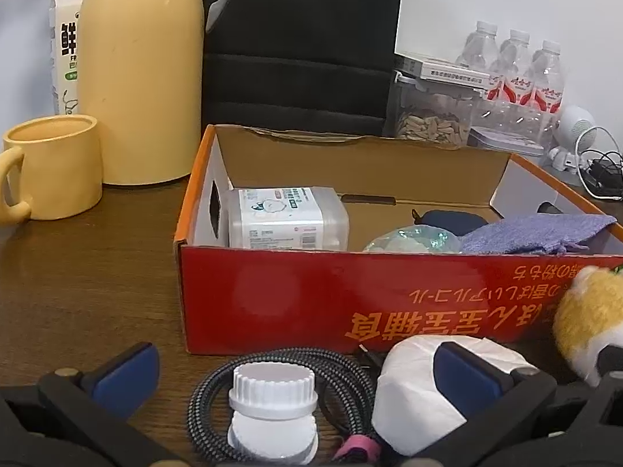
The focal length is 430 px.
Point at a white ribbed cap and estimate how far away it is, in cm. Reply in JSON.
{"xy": [266, 389], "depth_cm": 17.6}
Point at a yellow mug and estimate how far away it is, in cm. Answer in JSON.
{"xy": [51, 157], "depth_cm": 31.5}
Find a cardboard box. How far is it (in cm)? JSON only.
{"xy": [243, 301], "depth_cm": 20.6}
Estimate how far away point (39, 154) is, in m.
0.307
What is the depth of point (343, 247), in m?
0.299
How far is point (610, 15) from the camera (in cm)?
53.8
